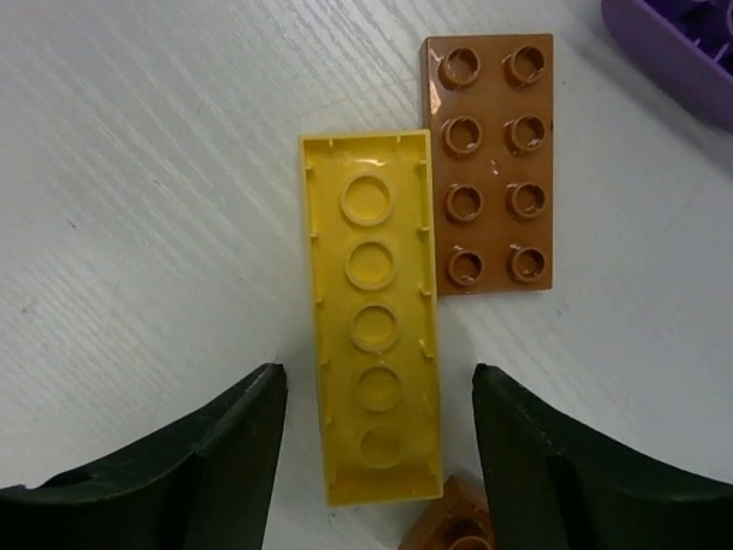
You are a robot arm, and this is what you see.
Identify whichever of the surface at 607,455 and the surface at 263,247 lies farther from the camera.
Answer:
the surface at 263,247
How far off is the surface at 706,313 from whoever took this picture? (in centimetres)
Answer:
15.7 centimetres
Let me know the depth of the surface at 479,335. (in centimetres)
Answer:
15.3 centimetres
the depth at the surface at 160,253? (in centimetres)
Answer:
14.6 centimetres
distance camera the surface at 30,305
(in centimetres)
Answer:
14.6 centimetres
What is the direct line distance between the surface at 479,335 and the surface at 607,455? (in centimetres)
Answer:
7.2 centimetres
